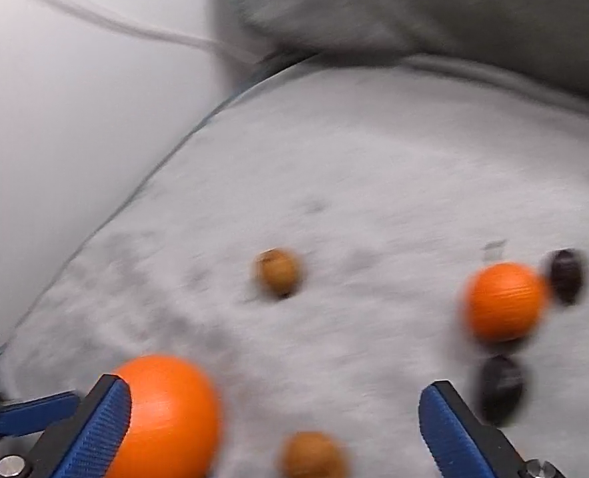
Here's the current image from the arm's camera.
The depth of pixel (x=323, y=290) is 8.7 inches.
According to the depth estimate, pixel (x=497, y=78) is 10.6 inches from the camera.
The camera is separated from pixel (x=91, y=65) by 12.6 inches.
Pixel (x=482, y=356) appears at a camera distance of 6.4 inches.
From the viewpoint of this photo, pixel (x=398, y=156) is 10.4 inches away.
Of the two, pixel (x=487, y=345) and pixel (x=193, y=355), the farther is pixel (x=193, y=355).
